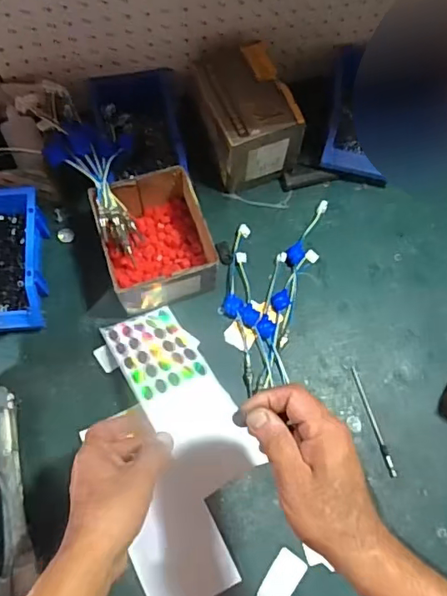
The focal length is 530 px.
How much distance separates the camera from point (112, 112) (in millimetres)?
763

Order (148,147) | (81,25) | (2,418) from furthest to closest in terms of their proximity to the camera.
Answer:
(148,147) > (81,25) > (2,418)

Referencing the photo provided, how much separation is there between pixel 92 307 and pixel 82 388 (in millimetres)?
111

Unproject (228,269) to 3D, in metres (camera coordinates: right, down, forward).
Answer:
(0.008, -0.040, 0.757)

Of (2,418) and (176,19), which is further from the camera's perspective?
(176,19)

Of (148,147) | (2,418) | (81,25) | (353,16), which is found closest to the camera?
(2,418)

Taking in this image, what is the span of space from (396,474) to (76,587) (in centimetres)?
44.6

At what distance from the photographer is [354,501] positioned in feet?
1.238

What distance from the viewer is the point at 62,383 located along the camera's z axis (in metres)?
0.708

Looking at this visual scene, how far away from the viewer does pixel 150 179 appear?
27.42 inches

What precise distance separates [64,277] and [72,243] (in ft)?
0.185

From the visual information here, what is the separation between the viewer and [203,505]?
651 mm

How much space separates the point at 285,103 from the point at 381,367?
37.7 cm

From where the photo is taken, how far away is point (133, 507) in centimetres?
43.1

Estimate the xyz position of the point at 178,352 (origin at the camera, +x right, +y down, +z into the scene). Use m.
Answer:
(-0.057, 0.070, 0.685)

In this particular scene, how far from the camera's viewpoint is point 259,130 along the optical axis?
0.688 meters

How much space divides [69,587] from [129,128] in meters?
0.611

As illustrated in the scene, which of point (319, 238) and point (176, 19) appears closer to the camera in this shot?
point (176, 19)

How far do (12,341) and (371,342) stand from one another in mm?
495

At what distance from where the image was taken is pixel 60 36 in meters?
0.689

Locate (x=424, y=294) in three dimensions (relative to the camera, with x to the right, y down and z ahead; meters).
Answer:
(0.290, -0.005, 0.768)

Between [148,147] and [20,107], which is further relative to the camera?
[148,147]

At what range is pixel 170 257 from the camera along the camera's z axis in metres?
0.740
